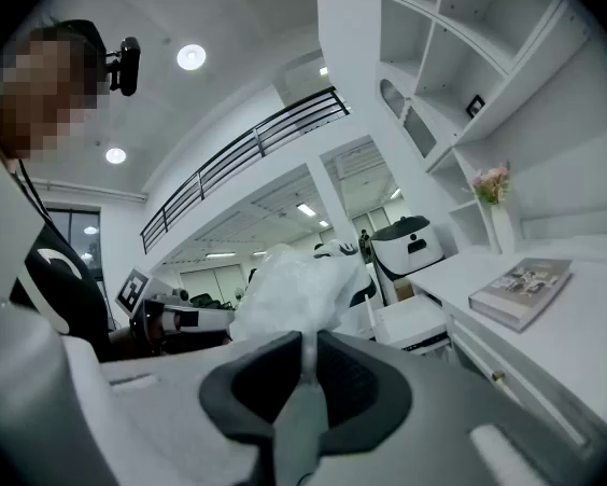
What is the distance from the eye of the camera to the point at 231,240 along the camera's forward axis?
494.8 cm

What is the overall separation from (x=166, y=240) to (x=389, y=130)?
4.72m

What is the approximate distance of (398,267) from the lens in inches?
46.82

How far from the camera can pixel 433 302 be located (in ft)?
2.08

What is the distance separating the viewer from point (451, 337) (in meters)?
0.40

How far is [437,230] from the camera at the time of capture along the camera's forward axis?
1326 mm

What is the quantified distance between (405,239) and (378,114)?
1.44 m

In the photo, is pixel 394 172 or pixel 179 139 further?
pixel 179 139

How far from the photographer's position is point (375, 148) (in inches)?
110.50

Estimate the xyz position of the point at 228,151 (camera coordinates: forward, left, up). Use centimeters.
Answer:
(295.9, 153.2, 188.0)

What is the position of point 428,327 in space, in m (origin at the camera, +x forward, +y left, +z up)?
(0.483, -0.483, -0.320)

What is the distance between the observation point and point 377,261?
4.773 feet

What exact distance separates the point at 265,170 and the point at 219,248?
10.771ft

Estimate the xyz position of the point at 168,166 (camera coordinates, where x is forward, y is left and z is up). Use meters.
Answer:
(3.541, 3.701, 2.129)

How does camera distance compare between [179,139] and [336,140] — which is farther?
[179,139]

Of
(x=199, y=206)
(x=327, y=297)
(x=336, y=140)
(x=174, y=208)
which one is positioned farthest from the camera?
(x=174, y=208)

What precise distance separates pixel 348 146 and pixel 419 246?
1.83 m

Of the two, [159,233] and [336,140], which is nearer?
[336,140]

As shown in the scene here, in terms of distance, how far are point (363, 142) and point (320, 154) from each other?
27.71 inches

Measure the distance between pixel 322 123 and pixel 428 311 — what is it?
3.01 metres

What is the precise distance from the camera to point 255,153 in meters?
2.74

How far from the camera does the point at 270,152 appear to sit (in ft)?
8.78

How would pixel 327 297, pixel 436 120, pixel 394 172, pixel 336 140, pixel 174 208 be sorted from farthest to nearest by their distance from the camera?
pixel 174 208 → pixel 336 140 → pixel 394 172 → pixel 436 120 → pixel 327 297
